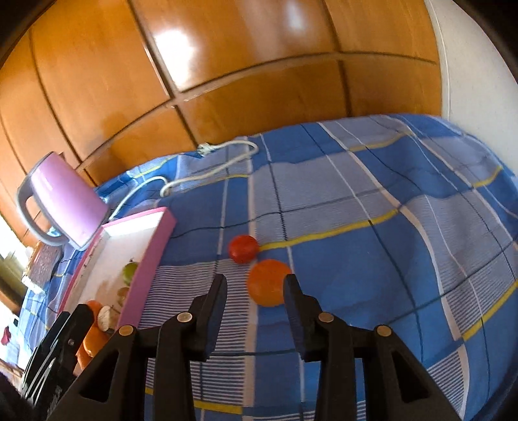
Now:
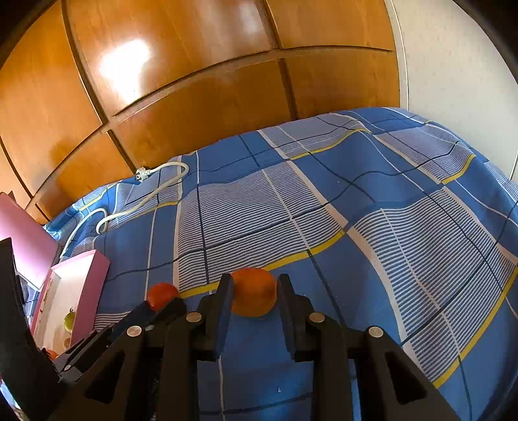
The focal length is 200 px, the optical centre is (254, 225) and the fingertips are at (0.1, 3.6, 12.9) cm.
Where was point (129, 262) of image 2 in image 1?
[200, 221]
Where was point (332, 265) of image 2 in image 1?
[389, 233]
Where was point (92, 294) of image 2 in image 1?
[157, 247]
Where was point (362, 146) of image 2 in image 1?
[409, 147]
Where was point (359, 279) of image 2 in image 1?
[410, 243]
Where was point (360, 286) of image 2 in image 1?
[411, 248]
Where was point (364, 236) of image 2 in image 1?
[413, 213]
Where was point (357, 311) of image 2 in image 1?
[410, 263]
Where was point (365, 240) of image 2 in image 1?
[413, 215]
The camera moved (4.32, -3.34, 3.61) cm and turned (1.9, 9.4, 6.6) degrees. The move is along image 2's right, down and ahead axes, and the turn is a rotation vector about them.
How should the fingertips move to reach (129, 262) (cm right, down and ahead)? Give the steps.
Match in image 1: (200, 221)
Lens distortion: too large to triangulate
Depth by eye ≈ 21.7 cm
Right of the camera ≈ -16.0 cm
Down from the camera ≈ 4.7 cm
From the fingertips = (right, down, depth) − fingertips = (-16.0, 4.7, 21.7) − (0.1, 3.6, 12.9) = (-16.1, 1.1, 8.8) cm
Would closing now pinch that exact spot? no
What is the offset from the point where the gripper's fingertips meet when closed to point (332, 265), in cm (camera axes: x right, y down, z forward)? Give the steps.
Match in image 1: (389, 233)
Lens distortion: too large to triangulate
Depth by eye ≈ 15.2 cm
Right of the camera ≈ 6.4 cm
Down from the camera ≈ 3.2 cm
From the fingertips = (right, down, depth) − fingertips = (6.4, 3.2, 15.2) − (0.1, 3.6, 12.9) = (6.3, -0.4, 2.3) cm
Would closing now pinch that exact spot? no
